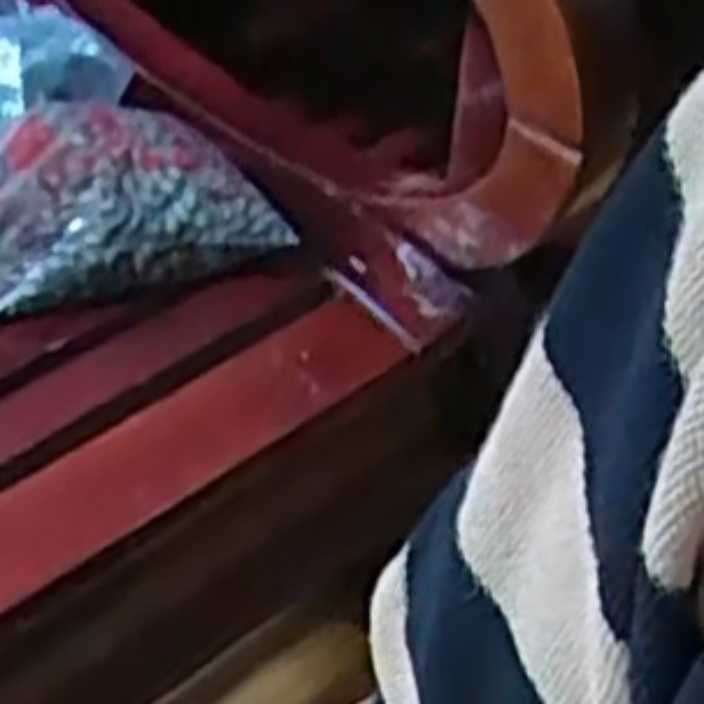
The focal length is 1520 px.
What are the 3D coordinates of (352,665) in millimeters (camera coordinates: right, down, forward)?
(0, 205, 1003)

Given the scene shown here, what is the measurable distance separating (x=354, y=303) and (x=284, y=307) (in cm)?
3.9

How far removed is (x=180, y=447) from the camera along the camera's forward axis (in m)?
0.74

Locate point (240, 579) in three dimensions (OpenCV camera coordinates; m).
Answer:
(-0.061, 0.124, 0.838)

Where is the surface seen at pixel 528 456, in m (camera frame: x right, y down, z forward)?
(0.037, 0.022, 0.321)

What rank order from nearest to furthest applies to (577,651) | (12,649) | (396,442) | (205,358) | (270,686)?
1. (577,651)
2. (12,649)
3. (205,358)
4. (396,442)
5. (270,686)

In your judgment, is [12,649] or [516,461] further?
[12,649]

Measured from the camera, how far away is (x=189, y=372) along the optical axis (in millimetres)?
769

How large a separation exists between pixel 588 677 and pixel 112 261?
1.708ft

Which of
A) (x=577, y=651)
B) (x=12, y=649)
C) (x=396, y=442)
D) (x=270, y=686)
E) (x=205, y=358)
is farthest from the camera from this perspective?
(x=270, y=686)

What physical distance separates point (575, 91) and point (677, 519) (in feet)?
1.63

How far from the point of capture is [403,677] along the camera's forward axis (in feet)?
1.26

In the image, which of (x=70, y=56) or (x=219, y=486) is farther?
(x=70, y=56)

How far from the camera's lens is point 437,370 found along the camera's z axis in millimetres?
812

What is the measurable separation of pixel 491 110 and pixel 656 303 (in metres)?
0.64

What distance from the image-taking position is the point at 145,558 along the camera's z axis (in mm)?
731

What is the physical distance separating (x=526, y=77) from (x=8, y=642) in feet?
1.16

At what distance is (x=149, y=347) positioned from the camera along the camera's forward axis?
0.78 m

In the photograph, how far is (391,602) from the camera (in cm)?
39.8

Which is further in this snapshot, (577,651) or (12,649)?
(12,649)

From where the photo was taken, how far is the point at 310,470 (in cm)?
80.0

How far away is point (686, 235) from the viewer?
26.4cm

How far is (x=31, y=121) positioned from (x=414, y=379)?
25.8 cm
